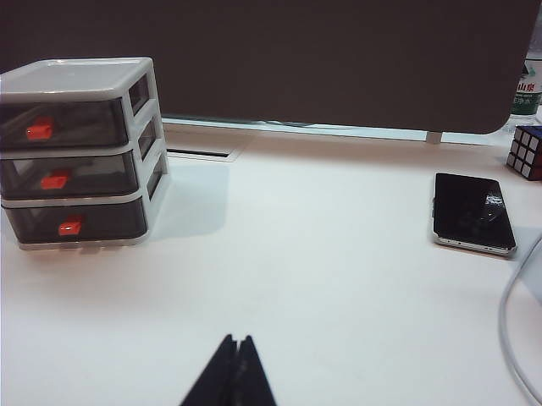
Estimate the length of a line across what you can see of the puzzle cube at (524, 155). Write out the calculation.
Physical span ≈ 6.9 cm
Endpoints: (524, 125), (524, 177)
Span in the image = 177 - 125 = 52 px
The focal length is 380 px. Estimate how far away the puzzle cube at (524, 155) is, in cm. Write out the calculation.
Depth = focal length · physical span / span in the image = 380 · 6.9 / 52 = 50.4 cm
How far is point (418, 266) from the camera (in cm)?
35.8
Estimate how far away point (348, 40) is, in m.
0.569
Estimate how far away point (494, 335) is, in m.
0.288
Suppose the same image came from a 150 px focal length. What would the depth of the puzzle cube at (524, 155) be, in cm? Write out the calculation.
Depth = focal length · physical span / span in the image = 150 · 6.9 / 52 = 19.9 cm
